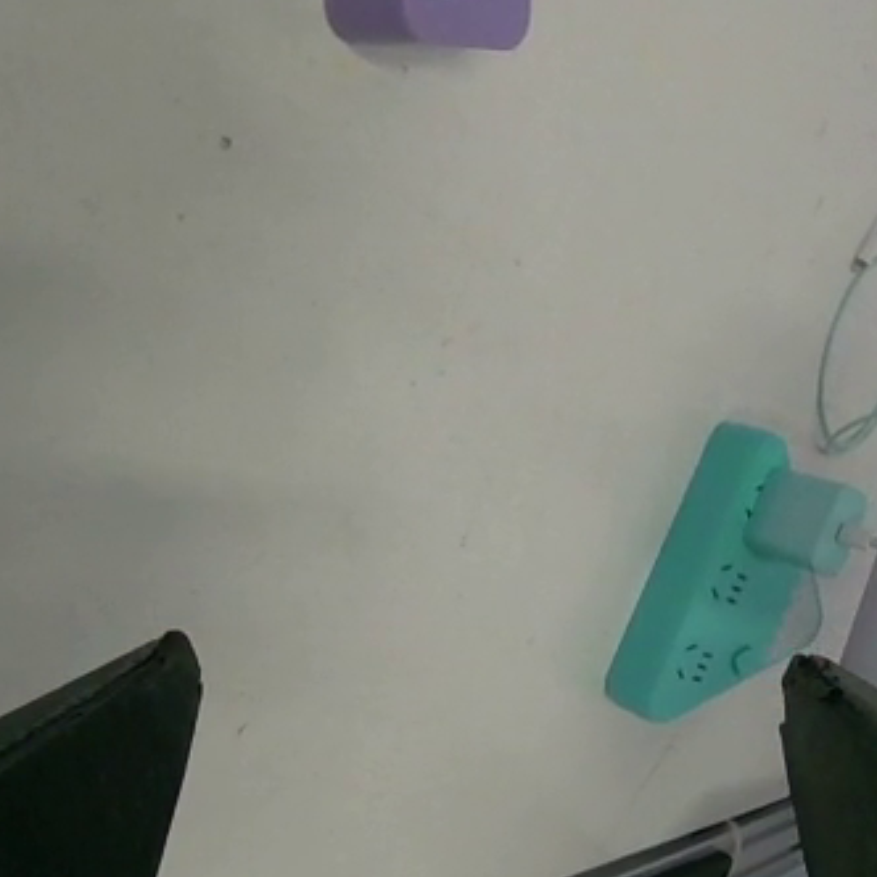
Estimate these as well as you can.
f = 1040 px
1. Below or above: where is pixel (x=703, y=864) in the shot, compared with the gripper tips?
Below.
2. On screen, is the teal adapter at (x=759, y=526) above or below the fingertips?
Above.
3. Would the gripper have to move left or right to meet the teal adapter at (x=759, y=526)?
Right.
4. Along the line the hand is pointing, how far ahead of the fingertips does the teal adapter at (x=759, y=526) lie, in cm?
24.3 cm.
